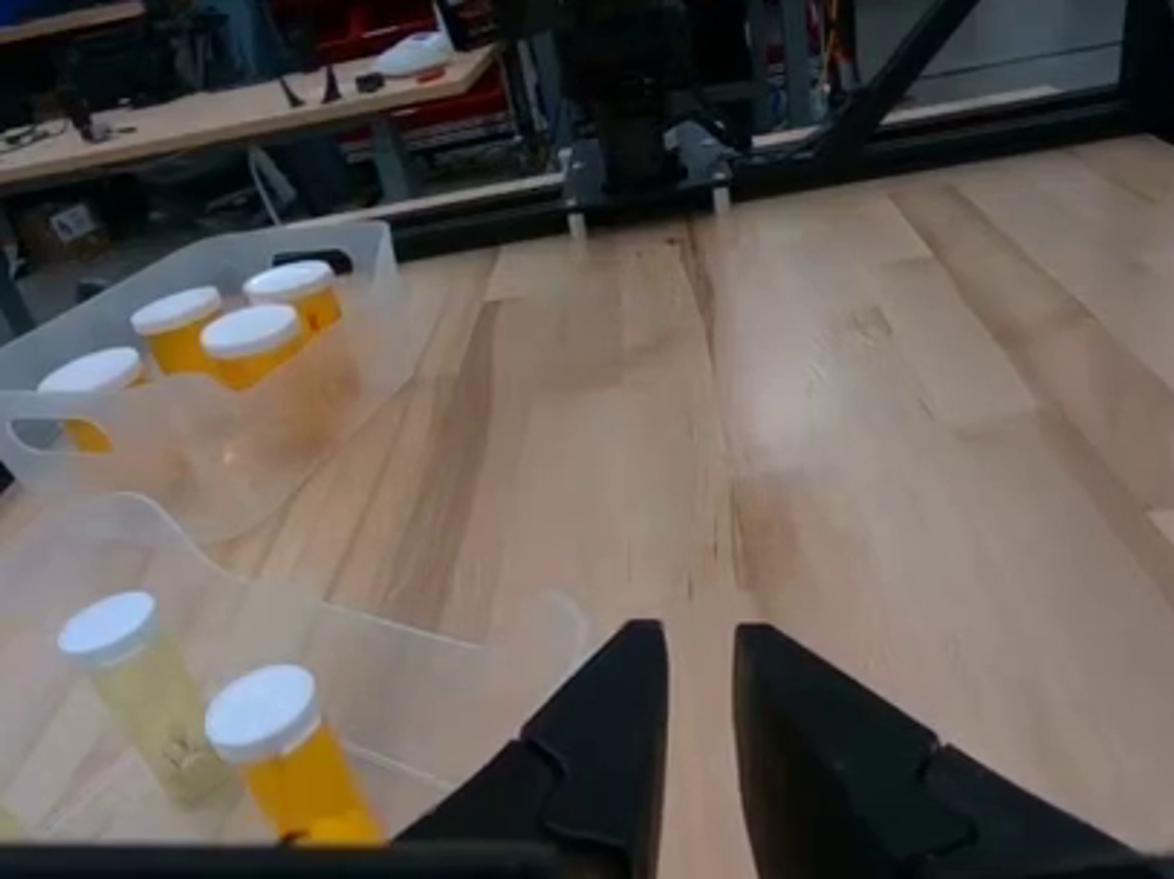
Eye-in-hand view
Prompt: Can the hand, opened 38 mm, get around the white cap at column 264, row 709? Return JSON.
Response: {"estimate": true}

